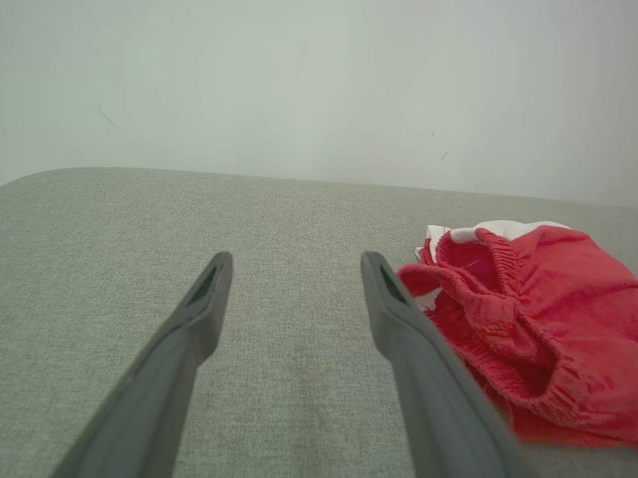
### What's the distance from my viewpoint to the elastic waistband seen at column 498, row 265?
Around 0.182 m

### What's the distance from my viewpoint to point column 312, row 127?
Around 0.507 m

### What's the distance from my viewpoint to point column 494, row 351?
Around 0.158 m

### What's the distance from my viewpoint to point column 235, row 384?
Around 0.160 m

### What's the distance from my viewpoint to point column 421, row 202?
Around 0.359 m

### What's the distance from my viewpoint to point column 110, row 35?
Around 0.409 m

